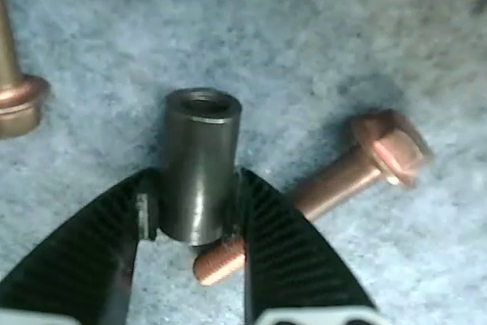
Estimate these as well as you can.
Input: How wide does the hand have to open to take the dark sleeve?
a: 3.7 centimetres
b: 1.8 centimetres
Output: b
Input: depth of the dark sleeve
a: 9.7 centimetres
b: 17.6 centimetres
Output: a
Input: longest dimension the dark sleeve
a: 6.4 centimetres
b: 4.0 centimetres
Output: b
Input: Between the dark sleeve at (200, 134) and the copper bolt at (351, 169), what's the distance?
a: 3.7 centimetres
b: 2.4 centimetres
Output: a
